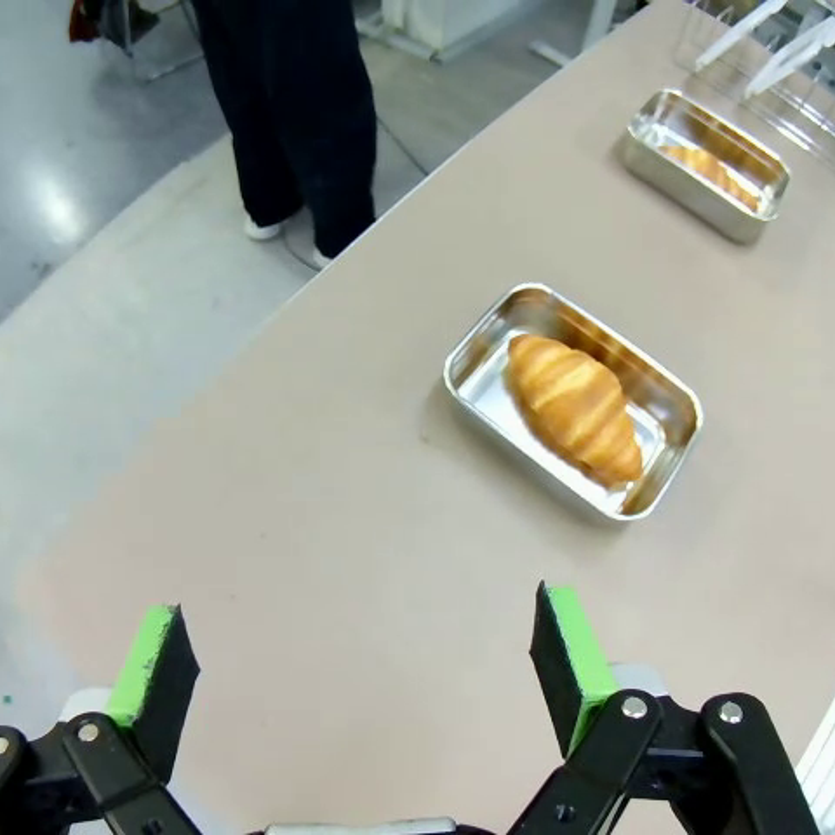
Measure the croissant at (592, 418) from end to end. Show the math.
Actual size ≈ 13.5 cm
Edge pixels: (509, 351), (641, 457)
Apparent size = √((641 − 509)² + (457 − 351)²) = 169 px
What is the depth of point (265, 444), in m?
0.496
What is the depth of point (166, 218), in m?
1.751
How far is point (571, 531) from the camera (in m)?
0.460
